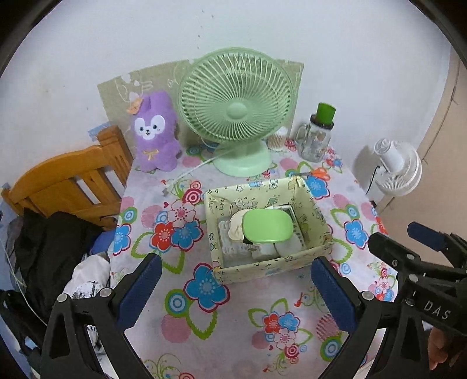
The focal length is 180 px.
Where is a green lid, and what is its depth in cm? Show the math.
Position in the image: (261, 225)
Opposite edges: (242, 227), (292, 224)
Apparent span = √((292 - 242)² + (227 - 224)²) = 50 px
Actual span ≈ 9.3 cm
Distance from the camera = focal length · actual span / apparent span = 180 · 9.3 / 50 = 33.5 cm
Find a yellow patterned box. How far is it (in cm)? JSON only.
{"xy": [222, 201], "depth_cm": 34.5}
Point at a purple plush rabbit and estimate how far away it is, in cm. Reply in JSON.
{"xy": [158, 147], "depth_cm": 42.7}
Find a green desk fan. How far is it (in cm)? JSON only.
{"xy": [235, 96], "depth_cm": 26.1}
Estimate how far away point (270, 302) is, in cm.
29.2
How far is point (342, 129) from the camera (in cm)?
60.5
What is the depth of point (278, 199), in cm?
37.2
